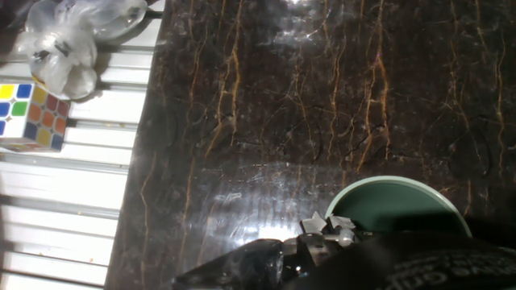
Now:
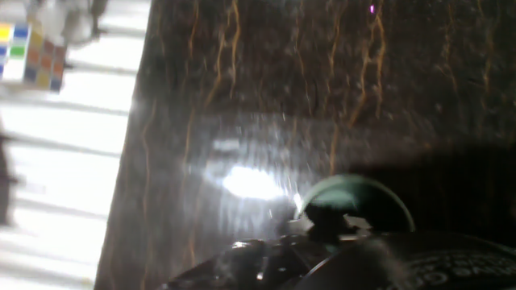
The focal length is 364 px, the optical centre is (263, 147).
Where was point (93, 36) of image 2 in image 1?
[96, 91]
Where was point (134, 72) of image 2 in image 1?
[136, 125]
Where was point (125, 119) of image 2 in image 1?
[125, 177]
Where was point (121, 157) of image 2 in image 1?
[119, 217]
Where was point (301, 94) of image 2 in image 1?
[305, 139]
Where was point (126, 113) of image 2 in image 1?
[126, 169]
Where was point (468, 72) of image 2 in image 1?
[479, 108]
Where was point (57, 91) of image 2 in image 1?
[58, 149]
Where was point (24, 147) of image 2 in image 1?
[22, 211]
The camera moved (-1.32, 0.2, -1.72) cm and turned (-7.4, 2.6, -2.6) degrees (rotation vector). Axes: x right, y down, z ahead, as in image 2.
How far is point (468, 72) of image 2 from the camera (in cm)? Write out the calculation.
Match in image 1: (479, 108)
Lens distortion: small
Without the rotation = (479, 108) rotated by (7.4, -2.6, 2.6) degrees = (464, 71)
Parallax in x = 464 - 468 = -4 px, too small to triangulate
Estimated depth ≈ 35.4 cm
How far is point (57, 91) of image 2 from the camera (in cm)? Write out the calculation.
Match in image 1: (58, 149)
Lens distortion: small
Without the rotation = (58, 149) rotated by (7.4, -2.6, 2.6) degrees = (35, 91)
Parallax in x = 35 - 57 = -22 px
Pixels from centre = 35 - 263 = -228 px
Depth = (focal length × move right - pixels from centre × move ahead) / parallax = (364 × (-1.32) - (-228) × (-1.72)) / (-22) = (-480.48 - 392.16) / (-22) = -872.64 / (-22) = 39.7 cm
